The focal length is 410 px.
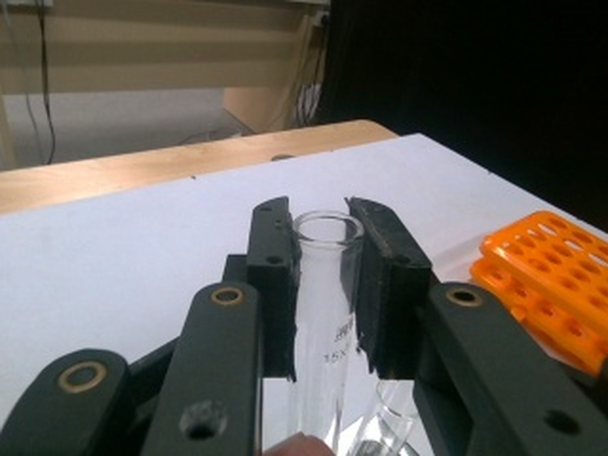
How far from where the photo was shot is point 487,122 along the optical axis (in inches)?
47.56

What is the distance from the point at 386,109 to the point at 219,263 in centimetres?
131.1

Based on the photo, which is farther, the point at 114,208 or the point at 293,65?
the point at 293,65

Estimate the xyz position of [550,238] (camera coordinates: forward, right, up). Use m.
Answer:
(0.369, 0.212, -0.009)

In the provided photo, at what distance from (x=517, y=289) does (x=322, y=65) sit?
5.393ft

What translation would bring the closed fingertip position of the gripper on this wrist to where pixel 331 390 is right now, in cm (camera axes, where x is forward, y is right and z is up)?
(-2.0, 0.3, -3.4)

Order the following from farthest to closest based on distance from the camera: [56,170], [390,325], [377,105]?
[377,105] → [56,170] → [390,325]

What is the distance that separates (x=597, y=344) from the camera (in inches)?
12.15

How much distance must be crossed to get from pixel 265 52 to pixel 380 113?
23.30 inches

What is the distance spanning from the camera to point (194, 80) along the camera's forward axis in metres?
1.61

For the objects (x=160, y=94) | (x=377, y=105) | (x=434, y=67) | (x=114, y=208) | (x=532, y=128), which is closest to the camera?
(x=114, y=208)

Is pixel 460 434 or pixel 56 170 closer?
pixel 460 434

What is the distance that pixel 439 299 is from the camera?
2.88 inches

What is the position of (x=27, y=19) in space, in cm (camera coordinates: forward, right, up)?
(116.0, -81.8, 61.7)

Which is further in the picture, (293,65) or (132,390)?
(293,65)

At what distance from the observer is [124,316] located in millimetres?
262

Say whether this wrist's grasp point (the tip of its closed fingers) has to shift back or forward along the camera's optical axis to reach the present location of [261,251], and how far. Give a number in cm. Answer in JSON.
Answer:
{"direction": "back", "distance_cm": 3.0}

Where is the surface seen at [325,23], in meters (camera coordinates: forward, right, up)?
(1.716, 0.088, 0.849)

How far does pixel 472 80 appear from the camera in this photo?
4.014 ft

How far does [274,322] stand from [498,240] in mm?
316

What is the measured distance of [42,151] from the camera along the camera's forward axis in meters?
1.45

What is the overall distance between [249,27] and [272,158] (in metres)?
1.30

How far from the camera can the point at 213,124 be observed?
2.13 metres

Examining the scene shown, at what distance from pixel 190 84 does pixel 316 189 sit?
1.36m

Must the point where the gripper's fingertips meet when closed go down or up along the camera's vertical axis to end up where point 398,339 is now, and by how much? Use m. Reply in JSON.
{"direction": "down", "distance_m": 0.020}

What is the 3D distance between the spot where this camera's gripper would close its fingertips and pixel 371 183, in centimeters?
38.9

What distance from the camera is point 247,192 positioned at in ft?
1.37
